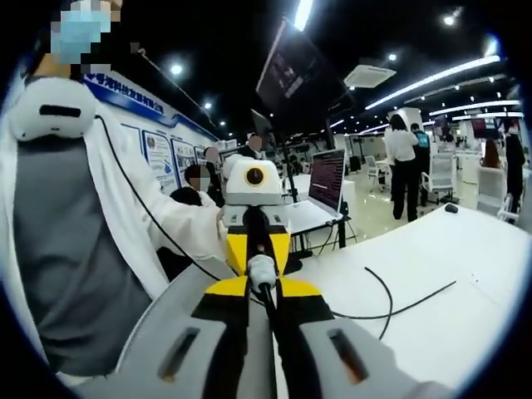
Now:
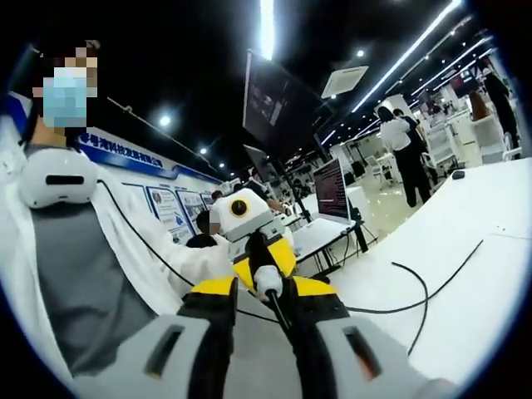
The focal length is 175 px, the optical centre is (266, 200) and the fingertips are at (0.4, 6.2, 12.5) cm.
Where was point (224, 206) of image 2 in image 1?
[239, 169]
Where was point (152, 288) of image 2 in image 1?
[130, 238]
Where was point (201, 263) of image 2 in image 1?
[185, 220]
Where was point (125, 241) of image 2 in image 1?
[112, 184]
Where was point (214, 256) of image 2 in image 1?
[200, 216]
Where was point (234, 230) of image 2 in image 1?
[238, 194]
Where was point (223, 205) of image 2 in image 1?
[237, 168]
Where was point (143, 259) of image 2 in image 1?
[126, 206]
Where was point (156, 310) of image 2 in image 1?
[130, 264]
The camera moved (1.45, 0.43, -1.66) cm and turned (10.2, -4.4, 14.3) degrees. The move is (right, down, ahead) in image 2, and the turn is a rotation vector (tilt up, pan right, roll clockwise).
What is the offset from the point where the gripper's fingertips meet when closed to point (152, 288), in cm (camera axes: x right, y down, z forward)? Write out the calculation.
Match in image 1: (130, 238)
Lens distortion: too large to triangulate
Depth ≈ 22.0 cm
Right of the camera ≈ -19.0 cm
Down from the camera ≈ 14.6 cm
Offset = (right, down, depth) - fingertips = (-19.0, 14.6, 22.0) - (0.4, 6.2, 12.5) = (-19.4, 8.4, 9.5) cm
Between the fingers? no
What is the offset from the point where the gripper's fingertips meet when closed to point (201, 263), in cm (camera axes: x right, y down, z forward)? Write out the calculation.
Match in image 1: (185, 220)
Lens distortion: small
Corrected for the turn = (185, 220) rotated by (-10.2, 4.4, -14.3) degrees = (209, 270)
Shift in x = 209 - 201 = 8 px, too small to triangulate
Depth ≈ 34.0 cm
Right of the camera ≈ -13.8 cm
Down from the camera ≈ 13.6 cm
Offset = (right, down, depth) - fingertips = (-13.8, 13.6, 34.0) - (0.4, 6.2, 12.5) = (-14.2, 7.4, 21.5) cm
Between the fingers? no
